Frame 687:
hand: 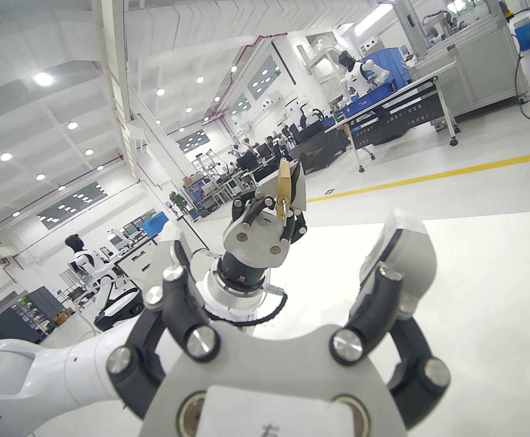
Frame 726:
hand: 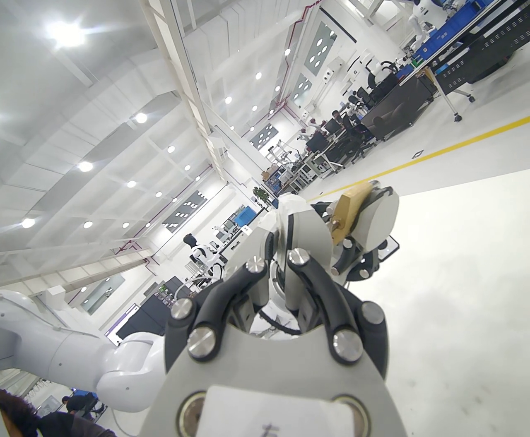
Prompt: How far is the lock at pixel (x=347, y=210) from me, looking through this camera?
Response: roughly 15 cm

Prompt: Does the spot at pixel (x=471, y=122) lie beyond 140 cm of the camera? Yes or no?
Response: yes

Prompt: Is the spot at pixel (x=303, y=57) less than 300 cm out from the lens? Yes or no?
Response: no

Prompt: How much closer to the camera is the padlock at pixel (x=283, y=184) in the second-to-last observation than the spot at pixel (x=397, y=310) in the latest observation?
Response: 14 cm

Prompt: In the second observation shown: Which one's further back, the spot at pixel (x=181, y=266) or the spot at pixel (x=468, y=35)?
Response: the spot at pixel (x=181, y=266)

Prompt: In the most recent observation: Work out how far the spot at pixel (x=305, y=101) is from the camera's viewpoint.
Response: roughly 636 cm

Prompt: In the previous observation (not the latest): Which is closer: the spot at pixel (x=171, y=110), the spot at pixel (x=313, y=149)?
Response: the spot at pixel (x=313, y=149)

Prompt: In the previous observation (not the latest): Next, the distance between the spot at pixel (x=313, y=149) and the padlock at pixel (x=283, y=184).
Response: roughly 436 cm

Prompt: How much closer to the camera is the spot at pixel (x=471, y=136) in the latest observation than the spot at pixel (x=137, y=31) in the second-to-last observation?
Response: 98 cm

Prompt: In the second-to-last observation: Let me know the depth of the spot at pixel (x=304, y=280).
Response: roughly 50 cm

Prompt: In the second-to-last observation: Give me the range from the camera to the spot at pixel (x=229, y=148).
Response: roughly 653 cm

